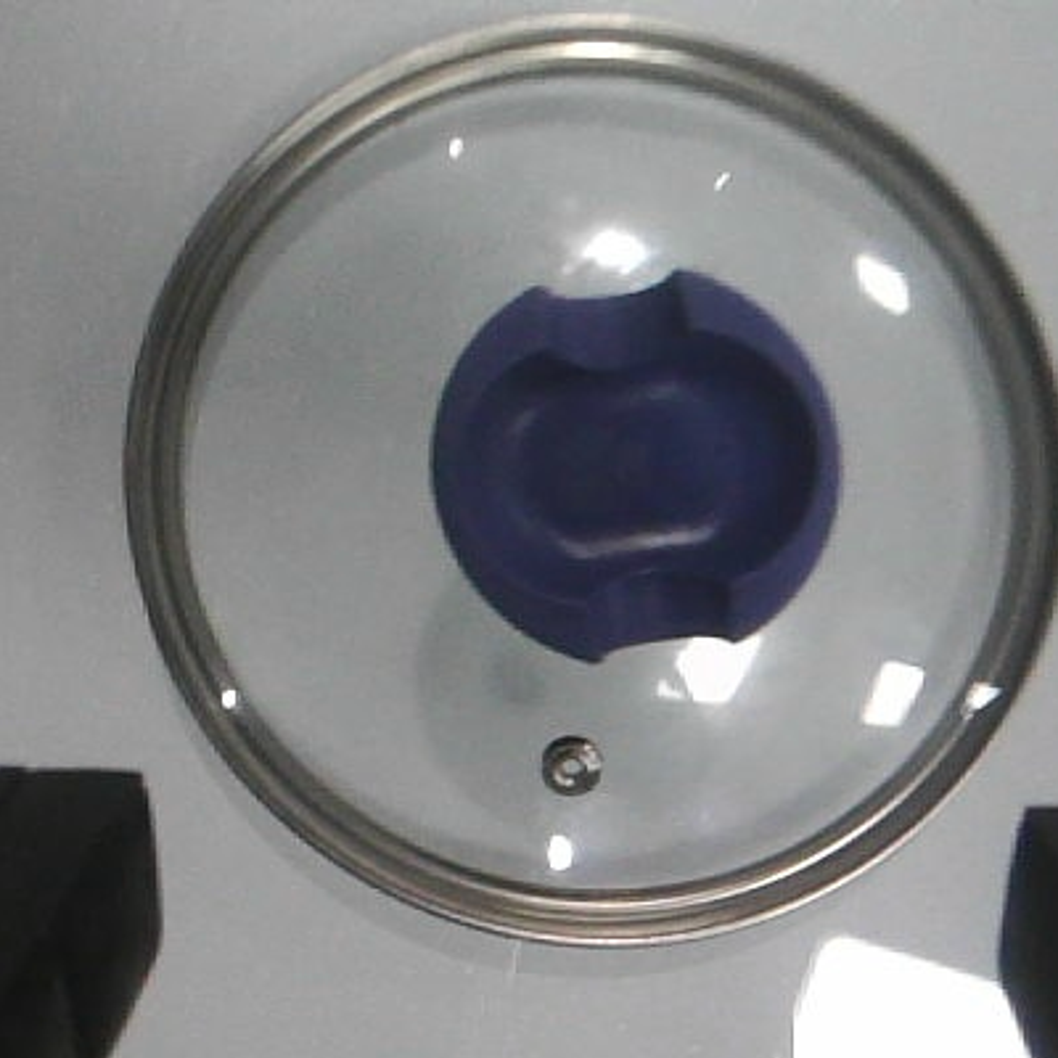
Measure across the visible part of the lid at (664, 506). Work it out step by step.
Real size ~ 17.5 cm
Endpoints: (150, 335), (1038, 631)
Size in the image = sqrt((1038 - 150)**2 + (631 - 335)**2) = 936 px
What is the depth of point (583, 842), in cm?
24.9
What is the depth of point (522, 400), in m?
0.192
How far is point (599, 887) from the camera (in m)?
0.249
